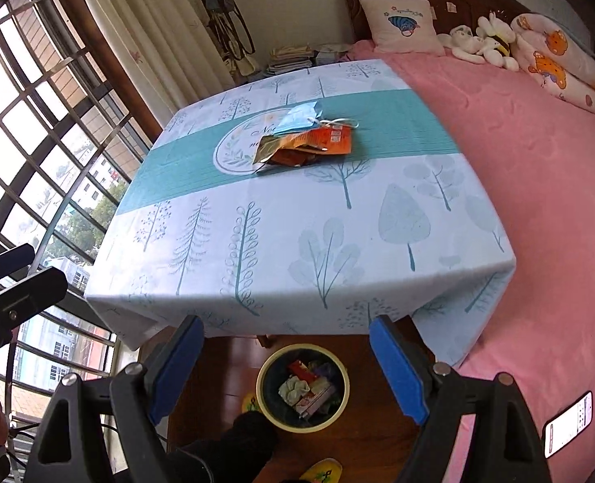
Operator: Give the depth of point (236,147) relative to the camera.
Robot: roughly 16.8 in
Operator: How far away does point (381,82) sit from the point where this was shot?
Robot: roughly 18.0 in
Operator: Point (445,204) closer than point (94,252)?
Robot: yep
